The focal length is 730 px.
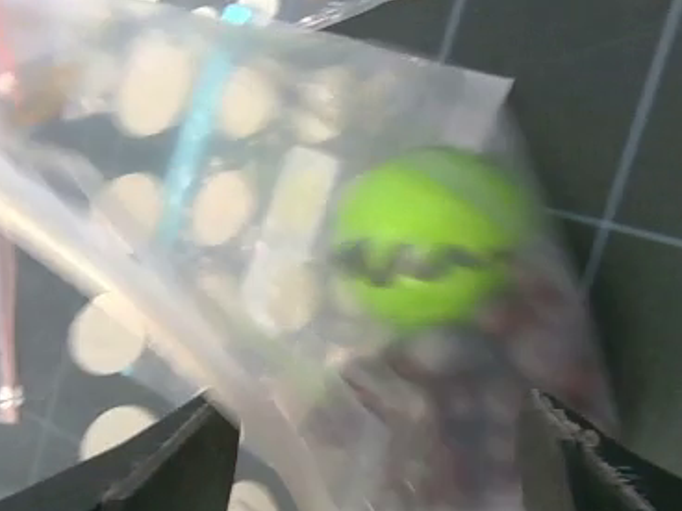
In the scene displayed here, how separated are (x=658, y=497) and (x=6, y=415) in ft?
1.668

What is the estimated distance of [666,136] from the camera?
310 mm

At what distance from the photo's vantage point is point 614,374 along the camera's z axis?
308mm

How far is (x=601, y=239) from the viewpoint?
31.8 cm

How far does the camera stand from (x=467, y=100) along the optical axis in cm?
35.8

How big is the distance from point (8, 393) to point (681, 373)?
1.418 ft

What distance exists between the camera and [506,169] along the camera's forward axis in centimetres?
34.2

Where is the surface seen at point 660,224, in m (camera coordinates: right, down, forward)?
(0.138, -0.013, 0.306)

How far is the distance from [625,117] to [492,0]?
9.1cm

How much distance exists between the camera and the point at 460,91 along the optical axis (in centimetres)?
36.1

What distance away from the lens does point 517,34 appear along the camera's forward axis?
35.1cm

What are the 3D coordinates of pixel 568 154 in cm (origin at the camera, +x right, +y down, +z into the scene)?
(10.4, -4.6, 33.1)

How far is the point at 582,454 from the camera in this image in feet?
0.329

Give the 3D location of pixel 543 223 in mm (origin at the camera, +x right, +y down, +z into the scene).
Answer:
(93, -15, 329)

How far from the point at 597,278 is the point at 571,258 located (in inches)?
0.59

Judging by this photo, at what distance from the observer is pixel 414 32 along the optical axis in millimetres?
380

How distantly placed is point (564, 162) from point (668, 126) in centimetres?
4.6
